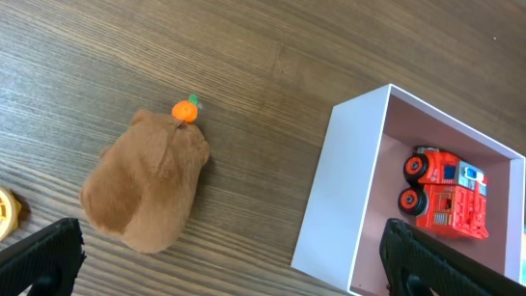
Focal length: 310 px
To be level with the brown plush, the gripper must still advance 10.5 cm.
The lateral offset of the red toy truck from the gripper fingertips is 22.8 cm to the right.
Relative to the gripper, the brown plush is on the left.
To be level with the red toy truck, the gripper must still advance 19.6 cm.
